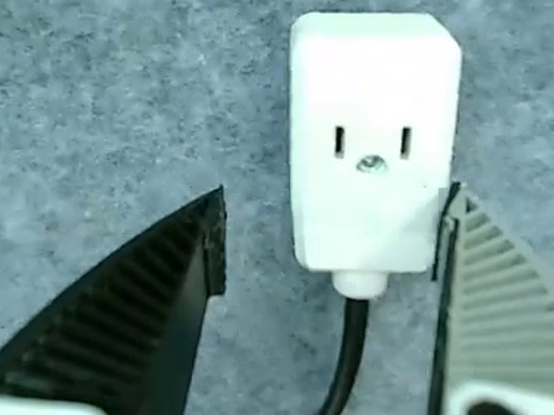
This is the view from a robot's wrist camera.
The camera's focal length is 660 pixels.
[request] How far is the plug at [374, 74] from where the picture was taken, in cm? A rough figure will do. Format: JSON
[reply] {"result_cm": 11}
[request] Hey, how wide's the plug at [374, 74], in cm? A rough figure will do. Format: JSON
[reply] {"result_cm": 3}
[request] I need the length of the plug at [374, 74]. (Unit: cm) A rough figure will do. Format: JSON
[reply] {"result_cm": 6}
